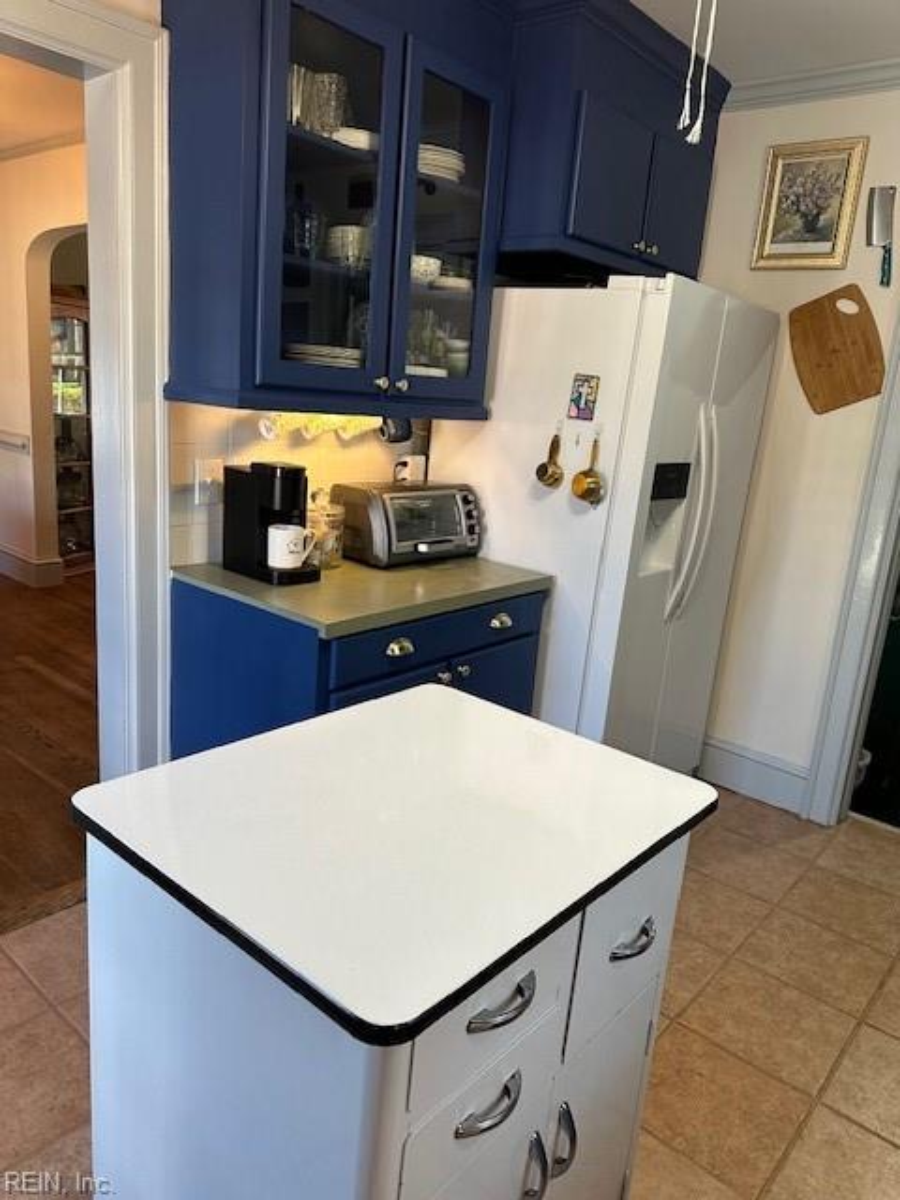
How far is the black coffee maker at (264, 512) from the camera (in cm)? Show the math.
Edge pixels: (270, 463), (270, 584)
Actual size ≈ 33.7 cm
Apparent size = 584 − 463 = 121 px
Focal length ≈ 870 px
Depth = focal length × actual size ÷ apparent size = 870 × 33.7 ÷ 121 = 242.3 cm
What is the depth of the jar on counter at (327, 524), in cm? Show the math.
Edge pixels: (326, 489), (323, 569)
Actual size ≈ 24.3 cm
Apparent size = √((326 − 323)² + (569 − 489)²) = 80 px
Depth = focal length × actual size ÷ apparent size = 870 × 24.3 ÷ 80 = 264.3 cm
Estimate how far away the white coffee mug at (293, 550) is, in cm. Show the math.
Edge pixels: (266, 547), (314, 547)
Actual size ≈ 13.0 cm
Apparent size = 314 − 266 = 48 px
Depth = focal length × actual size ÷ apparent size = 870 × 13.0 ÷ 48 = 235.6 cm
